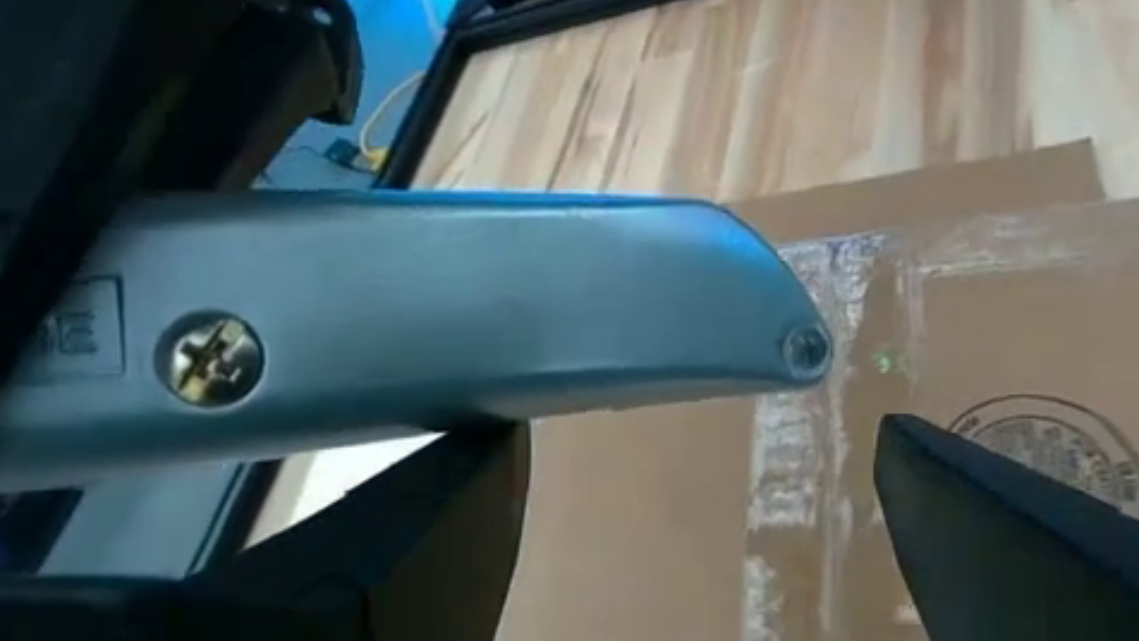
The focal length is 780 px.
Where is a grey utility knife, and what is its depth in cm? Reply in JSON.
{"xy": [281, 321], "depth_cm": 8.4}
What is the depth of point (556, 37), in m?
0.634
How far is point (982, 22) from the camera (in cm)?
42.2
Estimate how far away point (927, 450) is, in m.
0.090
